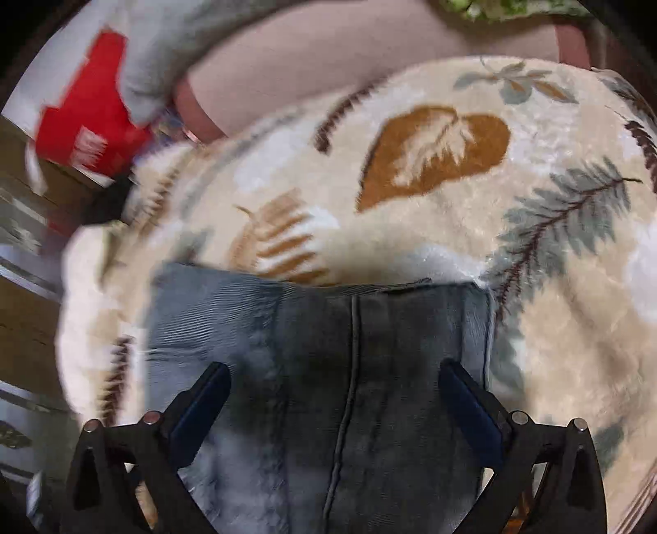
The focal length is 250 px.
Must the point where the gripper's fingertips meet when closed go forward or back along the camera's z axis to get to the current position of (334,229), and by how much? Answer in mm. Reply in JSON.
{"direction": "forward", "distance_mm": 56}

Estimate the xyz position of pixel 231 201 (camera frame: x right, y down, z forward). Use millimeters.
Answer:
(-115, -99, 259)

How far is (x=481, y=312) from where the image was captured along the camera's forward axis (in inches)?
4.48

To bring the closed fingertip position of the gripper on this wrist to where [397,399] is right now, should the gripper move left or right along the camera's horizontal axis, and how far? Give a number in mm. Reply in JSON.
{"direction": "right", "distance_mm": 28}

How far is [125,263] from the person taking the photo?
0.32 metres

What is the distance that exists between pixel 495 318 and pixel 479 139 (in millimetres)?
153

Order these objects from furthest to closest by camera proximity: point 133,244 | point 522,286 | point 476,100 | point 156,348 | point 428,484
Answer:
point 133,244 → point 476,100 → point 156,348 → point 522,286 → point 428,484

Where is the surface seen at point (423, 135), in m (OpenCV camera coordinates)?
(0.080, -0.135, 0.183)

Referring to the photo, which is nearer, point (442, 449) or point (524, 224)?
point (442, 449)

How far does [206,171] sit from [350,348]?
1.203ft

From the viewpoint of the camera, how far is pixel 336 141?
0.740 feet

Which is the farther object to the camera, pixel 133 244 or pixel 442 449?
pixel 133 244

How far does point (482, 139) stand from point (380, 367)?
199 mm

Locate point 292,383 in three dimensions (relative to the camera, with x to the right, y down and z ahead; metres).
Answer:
(-0.019, 0.046, 0.116)

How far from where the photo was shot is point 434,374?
10.6 centimetres

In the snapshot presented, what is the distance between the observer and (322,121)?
25.5 cm

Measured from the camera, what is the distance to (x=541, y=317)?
105mm

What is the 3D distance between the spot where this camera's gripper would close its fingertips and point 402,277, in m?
0.06

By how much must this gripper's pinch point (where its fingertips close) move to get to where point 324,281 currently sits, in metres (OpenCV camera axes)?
(-0.007, -0.042, 0.044)

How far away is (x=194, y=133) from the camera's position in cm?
39.0

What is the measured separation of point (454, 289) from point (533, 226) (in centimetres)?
7.8

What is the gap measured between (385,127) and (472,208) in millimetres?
125

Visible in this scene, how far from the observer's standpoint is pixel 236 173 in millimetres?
282

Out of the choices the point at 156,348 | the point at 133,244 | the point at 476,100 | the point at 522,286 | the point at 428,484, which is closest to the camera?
the point at 428,484

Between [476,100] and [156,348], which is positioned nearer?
[156,348]

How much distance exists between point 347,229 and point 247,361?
114 mm

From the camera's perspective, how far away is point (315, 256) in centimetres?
18.4
